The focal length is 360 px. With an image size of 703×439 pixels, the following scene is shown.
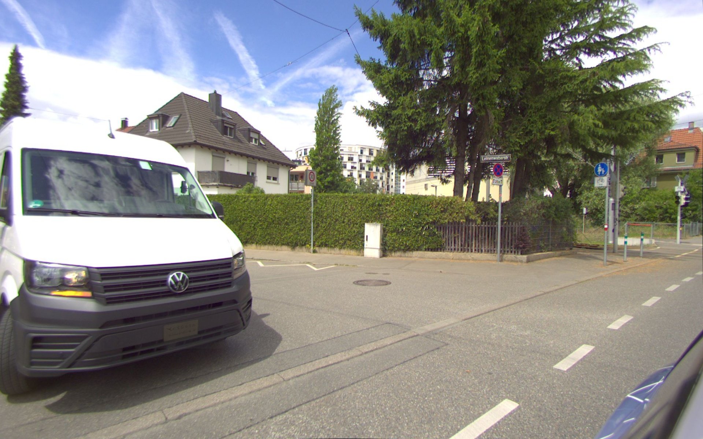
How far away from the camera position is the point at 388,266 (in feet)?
35.0

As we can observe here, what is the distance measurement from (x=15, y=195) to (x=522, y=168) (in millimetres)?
14098

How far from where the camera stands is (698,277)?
890 centimetres

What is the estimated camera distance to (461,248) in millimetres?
11973

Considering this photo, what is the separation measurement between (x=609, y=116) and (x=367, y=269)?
423 inches

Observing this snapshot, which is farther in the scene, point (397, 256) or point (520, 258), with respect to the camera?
point (397, 256)

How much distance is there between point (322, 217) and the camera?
14104mm

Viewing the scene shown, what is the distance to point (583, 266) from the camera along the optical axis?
10380mm

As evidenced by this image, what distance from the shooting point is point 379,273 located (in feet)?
30.4

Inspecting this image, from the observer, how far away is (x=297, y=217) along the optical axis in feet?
47.9

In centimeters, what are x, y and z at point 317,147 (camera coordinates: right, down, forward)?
(-394, -866, 4819)

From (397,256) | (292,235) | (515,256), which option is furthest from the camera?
(292,235)

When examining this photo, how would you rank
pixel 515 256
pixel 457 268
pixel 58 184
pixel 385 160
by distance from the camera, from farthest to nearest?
pixel 385 160 > pixel 515 256 > pixel 457 268 > pixel 58 184

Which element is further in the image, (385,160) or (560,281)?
(385,160)

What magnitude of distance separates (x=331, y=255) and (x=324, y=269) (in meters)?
3.31

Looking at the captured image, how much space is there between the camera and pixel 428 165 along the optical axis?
50.8ft

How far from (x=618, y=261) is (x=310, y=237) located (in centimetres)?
1059

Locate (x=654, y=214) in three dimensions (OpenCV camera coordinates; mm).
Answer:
(28971, -71, 34278)

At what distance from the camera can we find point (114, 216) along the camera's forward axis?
3328 millimetres

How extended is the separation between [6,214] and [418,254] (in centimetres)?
1088

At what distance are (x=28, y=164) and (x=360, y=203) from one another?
10492 mm

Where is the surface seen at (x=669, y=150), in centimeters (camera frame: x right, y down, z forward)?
(3894, -752, 4384)

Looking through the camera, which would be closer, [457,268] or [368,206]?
[457,268]
